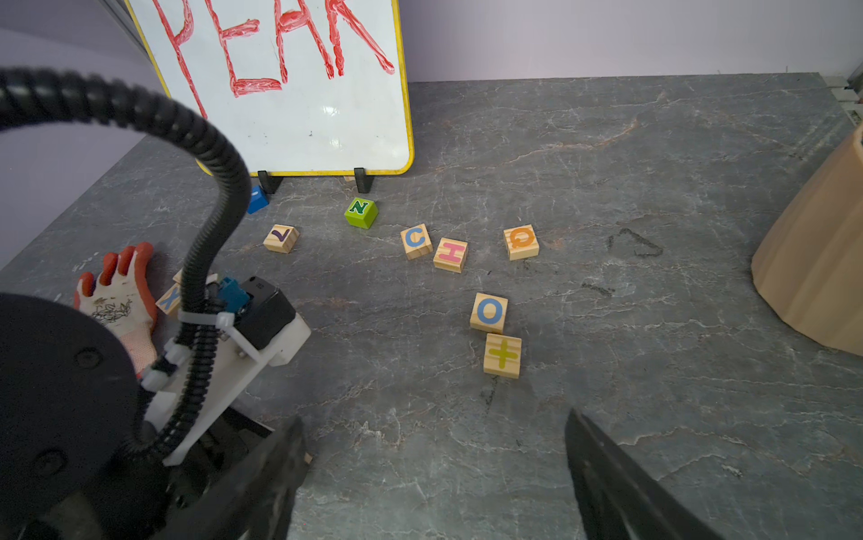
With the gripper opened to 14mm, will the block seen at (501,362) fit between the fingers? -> No
